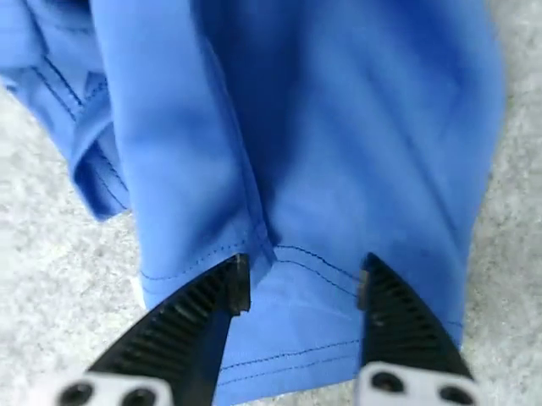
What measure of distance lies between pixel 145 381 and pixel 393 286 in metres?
0.070

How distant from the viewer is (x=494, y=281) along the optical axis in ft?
0.518

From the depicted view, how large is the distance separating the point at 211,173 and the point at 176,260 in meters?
0.034

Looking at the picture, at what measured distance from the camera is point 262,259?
0.484 ft

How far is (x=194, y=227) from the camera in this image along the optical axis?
125mm

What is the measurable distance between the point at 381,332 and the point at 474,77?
0.087 metres

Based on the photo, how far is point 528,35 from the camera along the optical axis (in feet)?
0.430

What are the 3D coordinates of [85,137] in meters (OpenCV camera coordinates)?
(-0.058, -0.021, 0.127)

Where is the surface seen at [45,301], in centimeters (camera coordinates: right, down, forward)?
(-9.4, 4.4, 16.7)

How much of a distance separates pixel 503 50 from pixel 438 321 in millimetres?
99

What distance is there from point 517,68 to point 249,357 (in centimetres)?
14.9

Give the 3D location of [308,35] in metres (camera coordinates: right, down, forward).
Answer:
(0.016, -0.056, 0.132)

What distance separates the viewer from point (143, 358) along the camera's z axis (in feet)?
0.274

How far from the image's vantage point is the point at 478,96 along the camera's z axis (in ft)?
0.410

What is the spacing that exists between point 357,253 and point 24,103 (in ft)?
0.437

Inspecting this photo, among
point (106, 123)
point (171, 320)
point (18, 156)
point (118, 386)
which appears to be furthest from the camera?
point (18, 156)

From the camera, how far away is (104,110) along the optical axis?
128 millimetres

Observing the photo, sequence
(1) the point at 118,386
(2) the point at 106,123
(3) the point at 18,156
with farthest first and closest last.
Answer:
(3) the point at 18,156, (2) the point at 106,123, (1) the point at 118,386

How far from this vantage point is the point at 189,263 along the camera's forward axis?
134 millimetres

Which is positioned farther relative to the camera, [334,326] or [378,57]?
[334,326]

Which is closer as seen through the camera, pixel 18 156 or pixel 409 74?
pixel 409 74

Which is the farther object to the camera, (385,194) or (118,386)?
(385,194)

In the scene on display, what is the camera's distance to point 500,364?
0.552 ft
